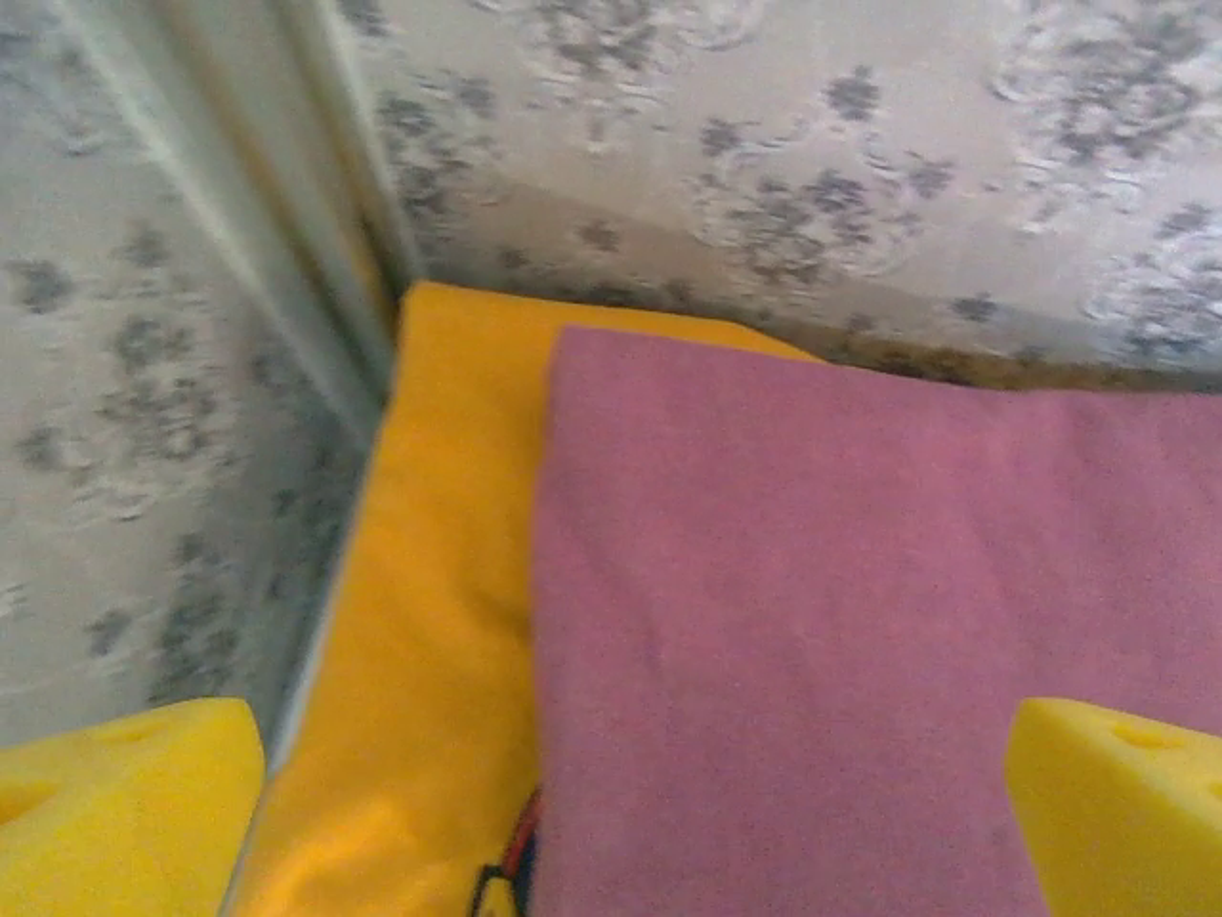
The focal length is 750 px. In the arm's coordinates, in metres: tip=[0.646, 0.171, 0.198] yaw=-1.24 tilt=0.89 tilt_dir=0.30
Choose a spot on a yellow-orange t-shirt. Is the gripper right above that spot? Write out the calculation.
Yellow-orange t-shirt: at (442, 633)
Spot straight below the gripper: (615, 775)
Gap right in the picture ≈ -0.047 m
Gap up in the picture ≈ 0.036 m
Picture right, in the arm's axes = (cos(yaw), sin(yaw)) = (cos(-1.24), sin(-1.24)) = (0.325, -0.946)
Picture up, in the arm's axes = (-sin(yaw), cos(yaw)) = (0.946, 0.325)
Move = gap right × picture right + gap up × picture up = -0.047 × (0.325, -0.946) + 0.036 × (0.946, 0.325) = (0.019, 0.056) m
New position = tip + move = (0.646, 0.171) + (0.019, 0.056) = (0.665, 0.227) m
Length of the move = √(0.019² + 0.056²) = 0.059 m
Lined up (within 0.02 m)? 0.059 ≥ 0.02, so no
